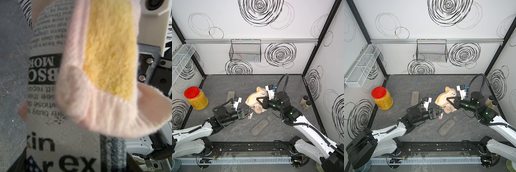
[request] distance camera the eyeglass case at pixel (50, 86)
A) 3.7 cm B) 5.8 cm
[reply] B
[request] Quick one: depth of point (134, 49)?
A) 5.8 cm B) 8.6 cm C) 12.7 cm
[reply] A
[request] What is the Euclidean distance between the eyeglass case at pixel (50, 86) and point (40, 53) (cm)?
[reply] 1.7 cm
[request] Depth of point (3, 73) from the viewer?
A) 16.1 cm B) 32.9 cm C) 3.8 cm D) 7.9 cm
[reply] B
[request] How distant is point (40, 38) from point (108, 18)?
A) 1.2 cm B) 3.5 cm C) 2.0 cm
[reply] B
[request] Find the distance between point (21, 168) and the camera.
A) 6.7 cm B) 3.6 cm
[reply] A
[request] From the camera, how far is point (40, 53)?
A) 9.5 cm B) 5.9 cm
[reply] B
